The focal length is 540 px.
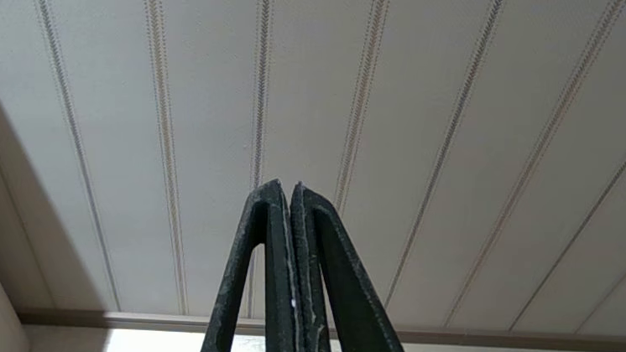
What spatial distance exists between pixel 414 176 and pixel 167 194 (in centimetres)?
26.8

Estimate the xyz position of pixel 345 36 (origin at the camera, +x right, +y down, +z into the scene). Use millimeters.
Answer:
(25, -115, 469)

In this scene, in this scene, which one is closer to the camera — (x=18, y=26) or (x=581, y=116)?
(x=18, y=26)

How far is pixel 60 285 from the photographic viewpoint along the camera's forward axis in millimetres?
706

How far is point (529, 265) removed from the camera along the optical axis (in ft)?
2.313

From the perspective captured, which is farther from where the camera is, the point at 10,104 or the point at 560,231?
the point at 560,231

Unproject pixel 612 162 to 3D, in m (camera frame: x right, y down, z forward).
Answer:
(0.297, -0.012, 0.586)

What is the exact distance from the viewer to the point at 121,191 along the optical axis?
583 mm

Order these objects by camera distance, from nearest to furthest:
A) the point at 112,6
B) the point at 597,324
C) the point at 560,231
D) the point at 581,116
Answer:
the point at 112,6 → the point at 581,116 → the point at 560,231 → the point at 597,324

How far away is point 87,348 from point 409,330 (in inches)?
18.91

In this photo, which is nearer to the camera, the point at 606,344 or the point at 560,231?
the point at 560,231

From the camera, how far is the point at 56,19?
44.0cm

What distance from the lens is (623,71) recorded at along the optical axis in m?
0.509

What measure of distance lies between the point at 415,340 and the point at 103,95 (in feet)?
1.945

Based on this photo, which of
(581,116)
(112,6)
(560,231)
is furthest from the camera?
(560,231)

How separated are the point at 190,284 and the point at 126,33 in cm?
37.6

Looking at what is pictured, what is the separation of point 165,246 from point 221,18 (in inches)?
12.46

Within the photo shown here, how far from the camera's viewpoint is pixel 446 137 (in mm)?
551

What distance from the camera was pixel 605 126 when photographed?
0.551m

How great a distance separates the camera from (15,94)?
48.7 centimetres

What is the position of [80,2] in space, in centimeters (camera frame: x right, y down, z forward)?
(-19.0, -14.3, 43.2)

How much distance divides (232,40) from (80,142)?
19.8 cm

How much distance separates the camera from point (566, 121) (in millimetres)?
543
